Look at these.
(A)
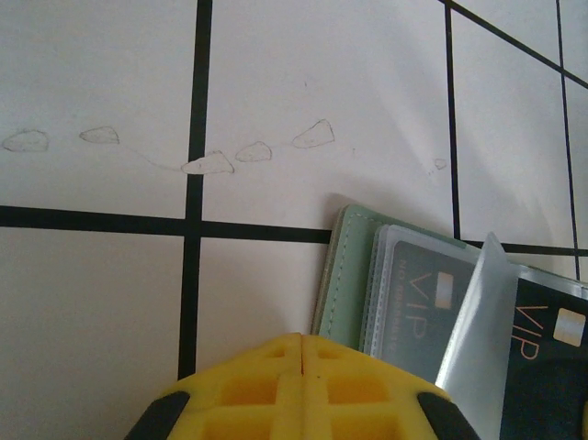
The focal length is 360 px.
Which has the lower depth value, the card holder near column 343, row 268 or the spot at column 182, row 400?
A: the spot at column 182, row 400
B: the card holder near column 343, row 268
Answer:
A
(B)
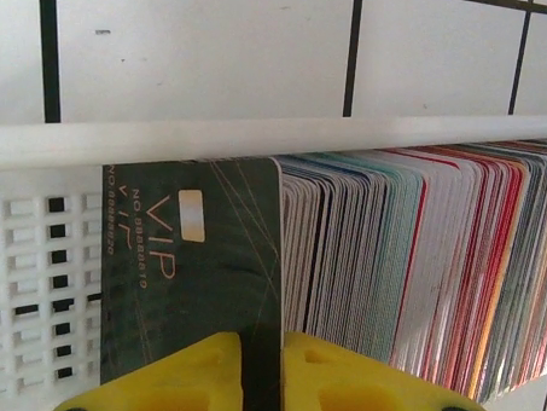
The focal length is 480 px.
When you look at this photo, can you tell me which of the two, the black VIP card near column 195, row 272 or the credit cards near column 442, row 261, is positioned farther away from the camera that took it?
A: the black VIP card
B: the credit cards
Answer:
B
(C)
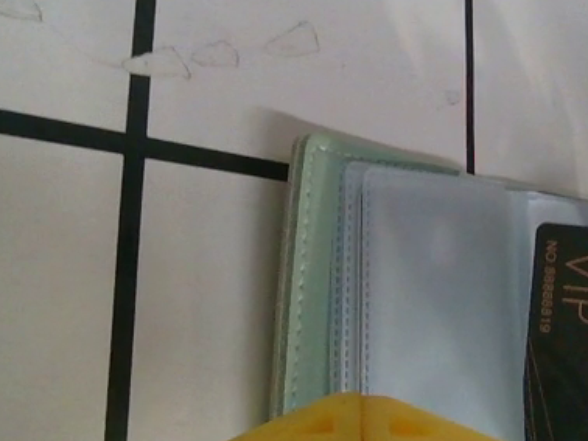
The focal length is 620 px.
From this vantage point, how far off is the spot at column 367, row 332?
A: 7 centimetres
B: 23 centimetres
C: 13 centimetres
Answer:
C
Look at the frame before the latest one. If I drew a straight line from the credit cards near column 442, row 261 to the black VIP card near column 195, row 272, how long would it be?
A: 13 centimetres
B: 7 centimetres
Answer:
B
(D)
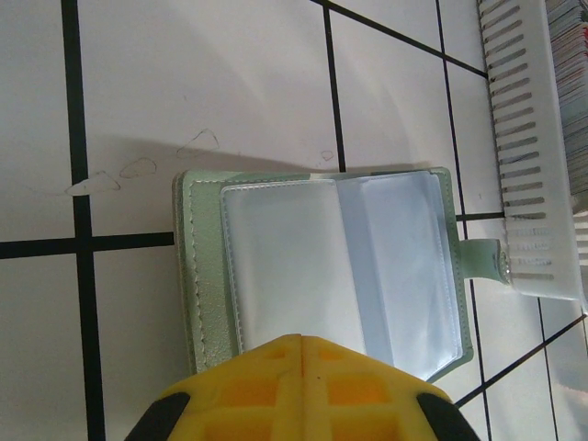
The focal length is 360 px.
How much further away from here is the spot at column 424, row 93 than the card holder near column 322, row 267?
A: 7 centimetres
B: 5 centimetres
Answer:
A
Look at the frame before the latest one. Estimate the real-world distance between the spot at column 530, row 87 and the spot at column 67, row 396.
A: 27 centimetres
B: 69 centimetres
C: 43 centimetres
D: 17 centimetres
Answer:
D
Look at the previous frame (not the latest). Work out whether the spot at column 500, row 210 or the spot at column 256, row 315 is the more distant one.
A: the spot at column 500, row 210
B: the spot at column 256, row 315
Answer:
A
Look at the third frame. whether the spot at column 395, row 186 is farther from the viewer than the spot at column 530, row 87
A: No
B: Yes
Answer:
A
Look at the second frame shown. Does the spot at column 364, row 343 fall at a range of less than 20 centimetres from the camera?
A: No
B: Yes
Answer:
B
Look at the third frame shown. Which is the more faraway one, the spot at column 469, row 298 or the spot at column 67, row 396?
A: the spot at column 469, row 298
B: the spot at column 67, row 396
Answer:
A
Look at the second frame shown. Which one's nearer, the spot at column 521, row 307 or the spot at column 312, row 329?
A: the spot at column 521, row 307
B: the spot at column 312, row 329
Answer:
B
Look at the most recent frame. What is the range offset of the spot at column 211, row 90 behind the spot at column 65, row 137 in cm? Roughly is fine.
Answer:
3 centimetres.
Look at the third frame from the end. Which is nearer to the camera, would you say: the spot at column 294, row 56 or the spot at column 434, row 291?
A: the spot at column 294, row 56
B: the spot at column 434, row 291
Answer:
B
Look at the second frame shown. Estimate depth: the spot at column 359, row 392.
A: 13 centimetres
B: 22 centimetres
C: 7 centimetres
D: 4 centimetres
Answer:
C
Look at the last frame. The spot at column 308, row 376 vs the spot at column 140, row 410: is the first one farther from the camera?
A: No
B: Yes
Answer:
A
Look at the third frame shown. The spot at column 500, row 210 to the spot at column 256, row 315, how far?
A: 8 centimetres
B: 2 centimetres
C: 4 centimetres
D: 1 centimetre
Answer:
A
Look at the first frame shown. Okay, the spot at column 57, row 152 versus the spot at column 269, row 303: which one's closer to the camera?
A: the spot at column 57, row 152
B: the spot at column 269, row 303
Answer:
A
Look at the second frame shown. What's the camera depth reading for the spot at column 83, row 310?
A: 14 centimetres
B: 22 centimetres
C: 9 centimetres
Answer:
A
